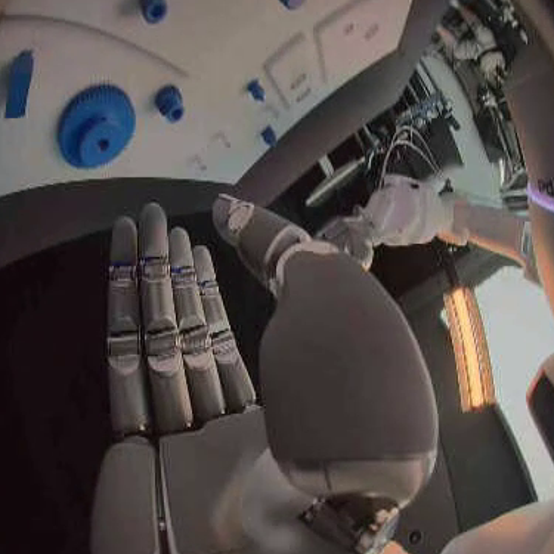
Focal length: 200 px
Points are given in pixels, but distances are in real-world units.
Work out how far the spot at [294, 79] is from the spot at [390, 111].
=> Straight line: 64.5 cm.
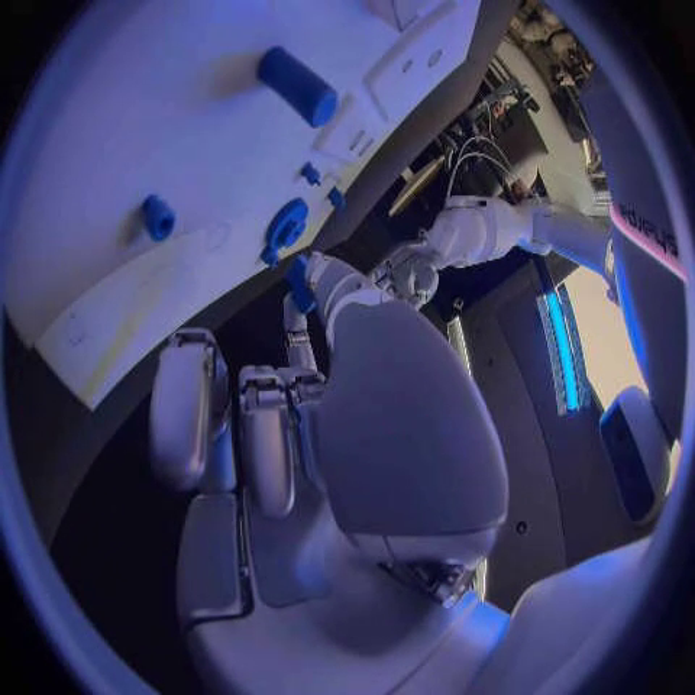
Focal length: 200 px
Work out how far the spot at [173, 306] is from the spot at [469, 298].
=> Straight line: 313.9 cm.
